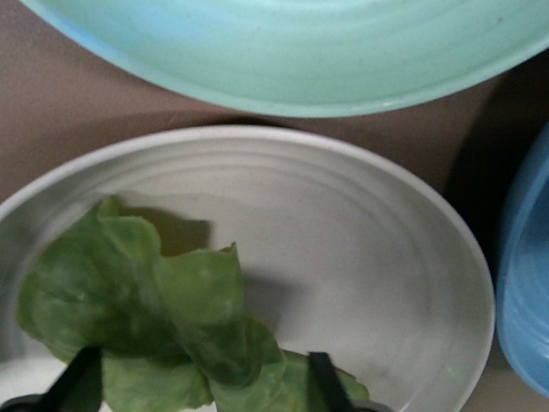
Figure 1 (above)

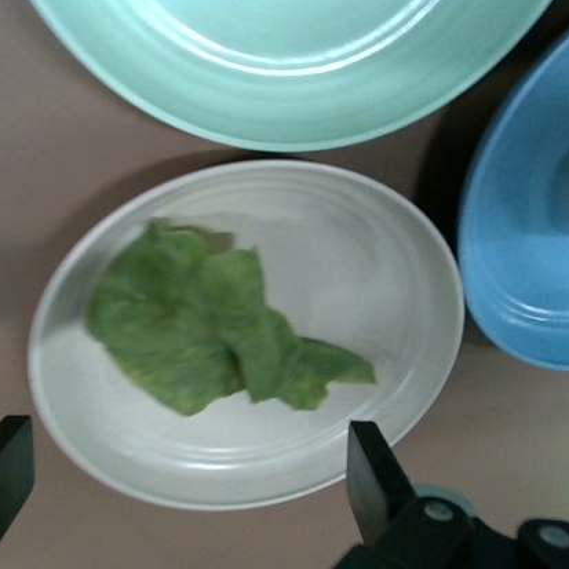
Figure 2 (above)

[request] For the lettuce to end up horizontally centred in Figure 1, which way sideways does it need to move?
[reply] Right
